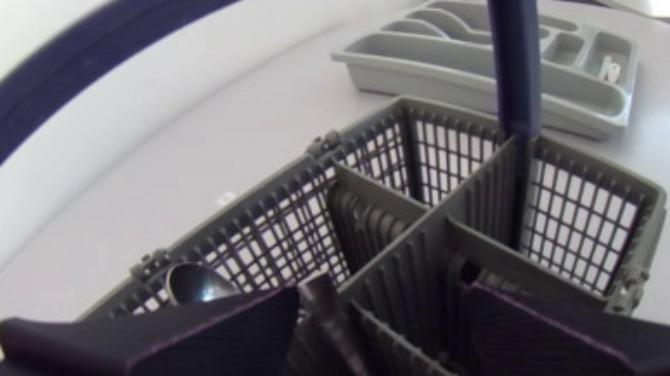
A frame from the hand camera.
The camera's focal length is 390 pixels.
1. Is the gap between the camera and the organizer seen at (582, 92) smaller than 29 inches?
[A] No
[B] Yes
[B] Yes
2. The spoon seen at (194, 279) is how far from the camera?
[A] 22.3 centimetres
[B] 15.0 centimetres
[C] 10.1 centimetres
[B] 15.0 centimetres
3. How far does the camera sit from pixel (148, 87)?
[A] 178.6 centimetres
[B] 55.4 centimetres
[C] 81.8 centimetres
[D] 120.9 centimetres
[B] 55.4 centimetres
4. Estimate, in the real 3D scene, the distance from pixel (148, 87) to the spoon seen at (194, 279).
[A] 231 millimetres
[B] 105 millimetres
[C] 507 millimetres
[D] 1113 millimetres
[C] 507 millimetres
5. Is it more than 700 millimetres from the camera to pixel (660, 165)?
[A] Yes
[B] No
[B] No
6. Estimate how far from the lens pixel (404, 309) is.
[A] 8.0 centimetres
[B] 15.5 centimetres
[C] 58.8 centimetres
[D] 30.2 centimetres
[B] 15.5 centimetres
